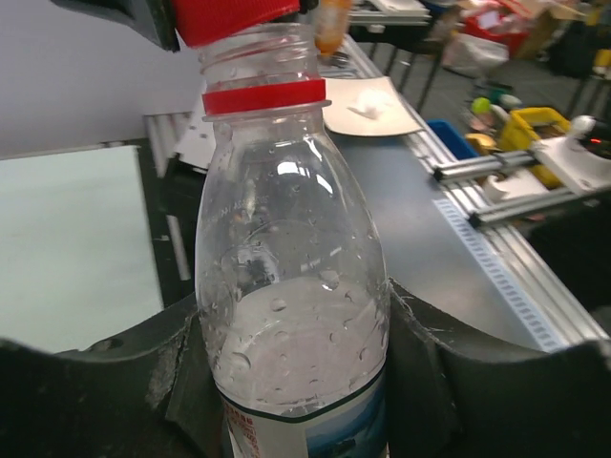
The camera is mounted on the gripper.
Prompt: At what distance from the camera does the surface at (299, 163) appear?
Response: roughly 9.1 centimetres

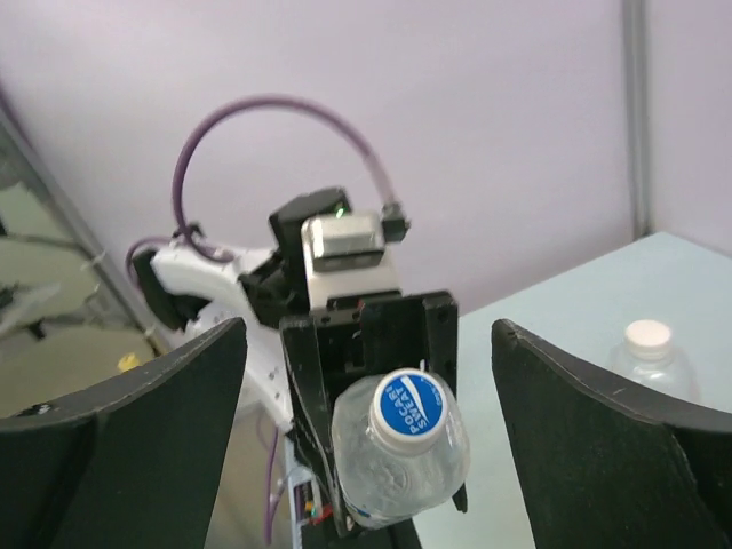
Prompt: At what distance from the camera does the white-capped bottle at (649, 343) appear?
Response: roughly 41.0 centimetres

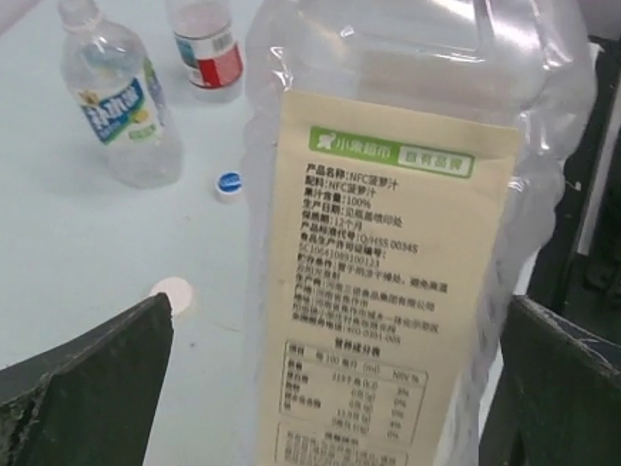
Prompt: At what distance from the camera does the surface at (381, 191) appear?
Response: roughly 11.9 centimetres

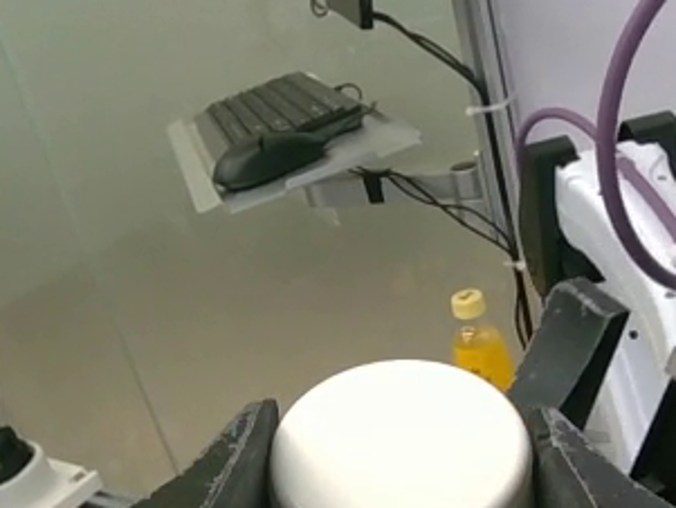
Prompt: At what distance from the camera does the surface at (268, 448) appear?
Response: roughly 12.6 centimetres

